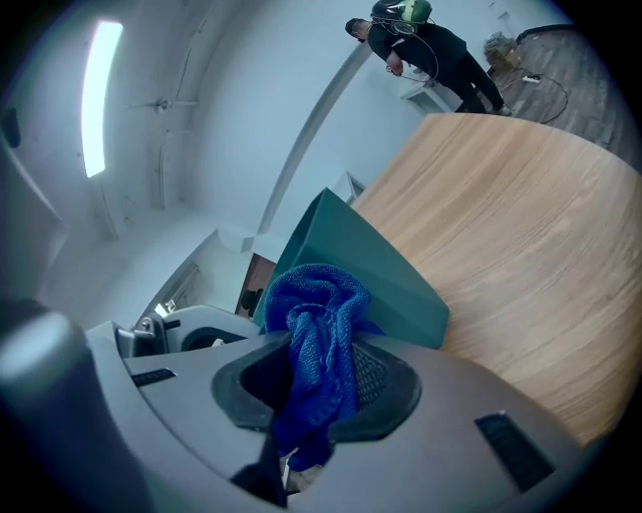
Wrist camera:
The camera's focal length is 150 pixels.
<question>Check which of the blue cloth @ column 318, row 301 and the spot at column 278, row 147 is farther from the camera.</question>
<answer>the spot at column 278, row 147</answer>
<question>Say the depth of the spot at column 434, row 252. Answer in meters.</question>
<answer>0.297 m</answer>
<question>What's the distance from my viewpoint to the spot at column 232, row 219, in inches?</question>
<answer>98.7 in</answer>
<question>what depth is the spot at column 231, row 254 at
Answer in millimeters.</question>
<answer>3128 mm</answer>
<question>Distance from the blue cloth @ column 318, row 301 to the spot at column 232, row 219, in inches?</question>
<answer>116.2 in</answer>
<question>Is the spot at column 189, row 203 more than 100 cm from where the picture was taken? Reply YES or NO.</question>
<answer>YES</answer>
